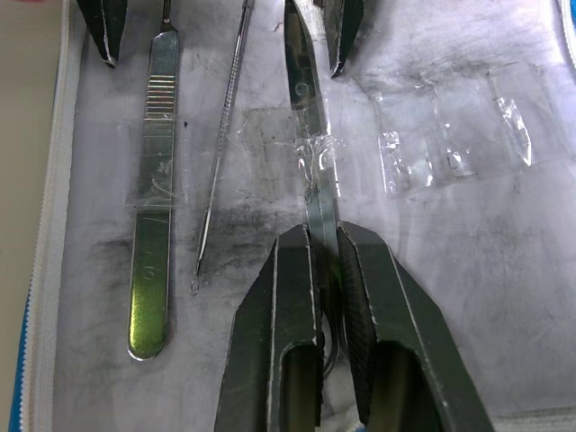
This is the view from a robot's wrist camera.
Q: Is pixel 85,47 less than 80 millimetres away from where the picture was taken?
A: no
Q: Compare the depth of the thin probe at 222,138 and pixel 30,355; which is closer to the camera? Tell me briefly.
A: Pixel 30,355, by the look of it.
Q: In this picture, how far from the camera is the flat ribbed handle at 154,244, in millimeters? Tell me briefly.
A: Somewhere near 97 millimetres.
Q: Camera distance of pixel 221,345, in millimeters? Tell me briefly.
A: 91 millimetres or so.
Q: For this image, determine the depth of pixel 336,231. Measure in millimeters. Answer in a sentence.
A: It's about 102 millimetres away.
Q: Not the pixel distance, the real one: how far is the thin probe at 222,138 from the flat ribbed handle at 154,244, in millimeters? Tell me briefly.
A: Approximately 38 millimetres.
